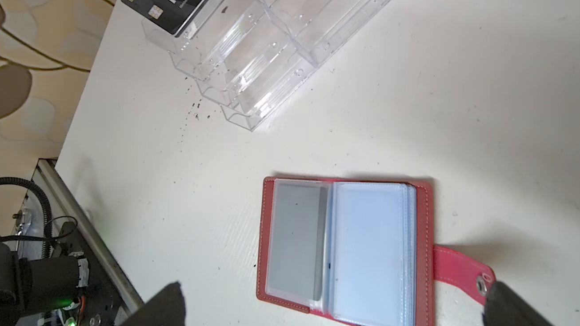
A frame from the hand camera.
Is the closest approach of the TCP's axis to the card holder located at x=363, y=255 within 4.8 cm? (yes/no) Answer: No.
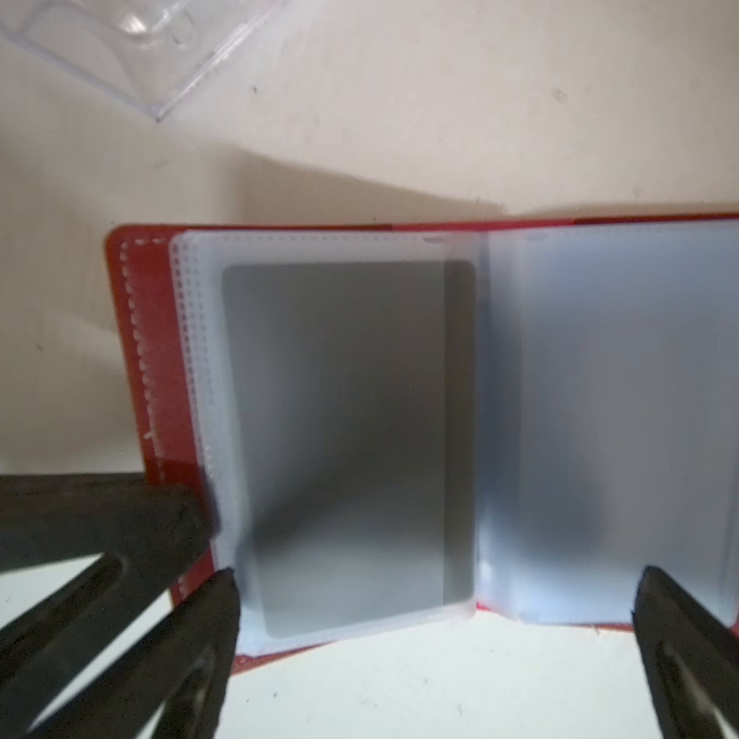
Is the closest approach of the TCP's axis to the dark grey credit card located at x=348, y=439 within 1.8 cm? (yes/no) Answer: No.
